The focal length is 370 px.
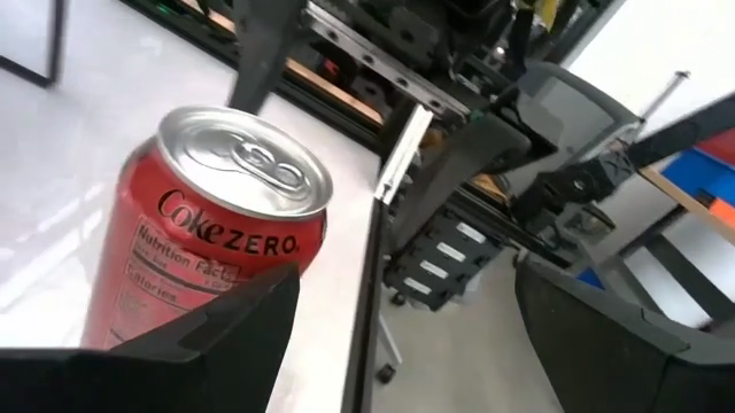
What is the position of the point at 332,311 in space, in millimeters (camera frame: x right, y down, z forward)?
(-27, 70, 257)

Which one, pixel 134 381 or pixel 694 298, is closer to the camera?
pixel 134 381

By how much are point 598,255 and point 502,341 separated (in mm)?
1236

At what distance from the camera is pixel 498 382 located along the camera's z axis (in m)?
1.586

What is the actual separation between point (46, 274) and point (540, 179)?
54.2 cm

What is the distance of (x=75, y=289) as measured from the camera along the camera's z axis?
17.6cm

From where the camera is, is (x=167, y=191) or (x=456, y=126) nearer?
(x=167, y=191)

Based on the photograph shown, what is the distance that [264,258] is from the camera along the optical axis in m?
0.098

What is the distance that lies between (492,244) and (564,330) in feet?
1.593

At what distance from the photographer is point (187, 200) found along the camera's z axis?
8.8 cm

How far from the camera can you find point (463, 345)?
1640mm

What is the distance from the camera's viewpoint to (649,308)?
83.76 inches

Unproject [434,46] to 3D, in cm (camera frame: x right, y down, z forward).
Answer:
(2.7, -7.0, 15.9)

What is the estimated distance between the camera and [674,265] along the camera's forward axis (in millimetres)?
2210

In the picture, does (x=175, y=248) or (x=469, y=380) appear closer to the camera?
(x=175, y=248)

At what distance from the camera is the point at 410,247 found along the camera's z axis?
1.862 feet

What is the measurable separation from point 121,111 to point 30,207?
0.122 m
